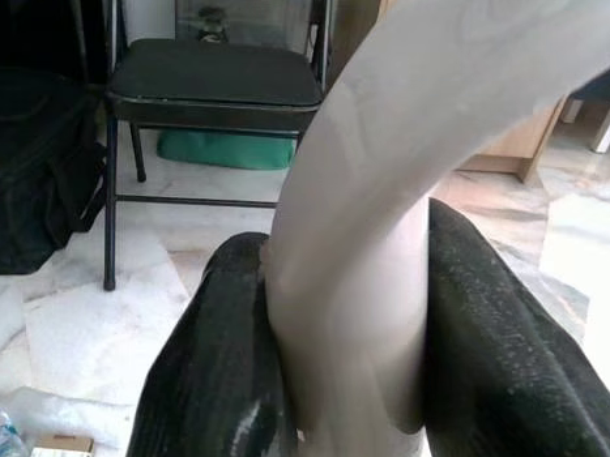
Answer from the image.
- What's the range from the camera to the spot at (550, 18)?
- Around 7.1 centimetres.
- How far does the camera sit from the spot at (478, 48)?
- Roughly 7.5 centimetres from the viewpoint.
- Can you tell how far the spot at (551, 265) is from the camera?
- It's 132.0 centimetres away.
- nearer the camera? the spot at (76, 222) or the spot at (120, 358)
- The spot at (120, 358), it seems.
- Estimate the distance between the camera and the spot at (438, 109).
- The depth is 7.8 centimetres.
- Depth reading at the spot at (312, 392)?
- 6.8 centimetres from the camera.
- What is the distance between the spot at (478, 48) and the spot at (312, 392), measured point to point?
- It's about 5.3 centimetres.
